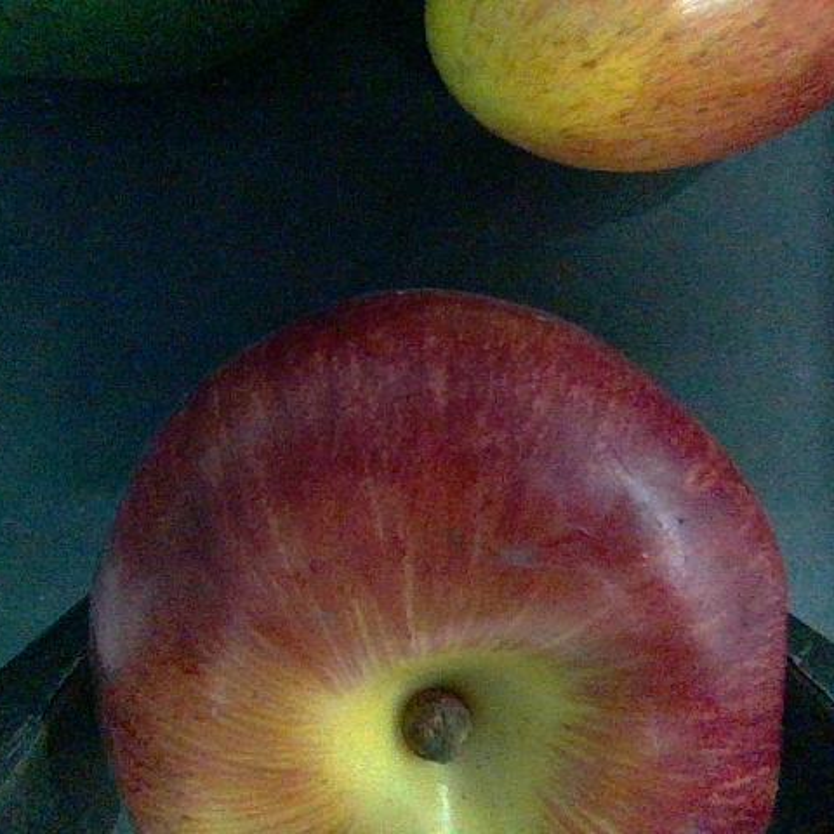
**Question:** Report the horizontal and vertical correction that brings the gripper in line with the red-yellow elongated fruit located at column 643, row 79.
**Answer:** Right by 2.6 cm and up by 6.4 cm

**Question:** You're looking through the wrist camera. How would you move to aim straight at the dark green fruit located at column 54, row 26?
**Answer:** Left by 4.9 cm and up by 7.0 cm

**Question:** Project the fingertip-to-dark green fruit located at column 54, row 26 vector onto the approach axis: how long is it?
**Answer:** 2.8 cm

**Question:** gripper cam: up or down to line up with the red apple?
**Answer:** Up

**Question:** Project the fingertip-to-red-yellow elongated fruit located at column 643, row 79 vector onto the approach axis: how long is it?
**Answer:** 1.7 cm

